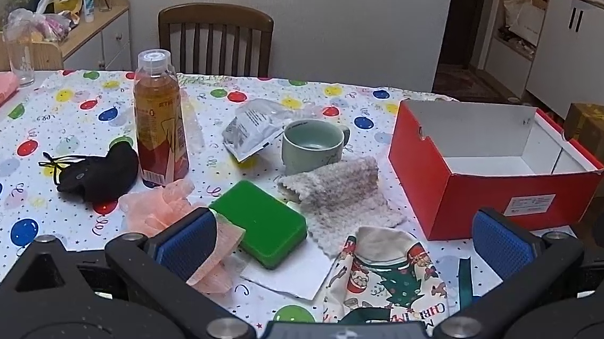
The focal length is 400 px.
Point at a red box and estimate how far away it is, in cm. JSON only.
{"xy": [459, 158], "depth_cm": 69.7}
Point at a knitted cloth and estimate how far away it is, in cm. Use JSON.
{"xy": [341, 199], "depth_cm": 51.3}
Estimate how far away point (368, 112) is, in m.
0.827
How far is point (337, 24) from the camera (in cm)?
155.6
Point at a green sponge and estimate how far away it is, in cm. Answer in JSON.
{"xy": [273, 228], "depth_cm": 43.9}
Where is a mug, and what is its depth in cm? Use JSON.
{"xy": [300, 151], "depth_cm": 53.3}
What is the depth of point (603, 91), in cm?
205.4
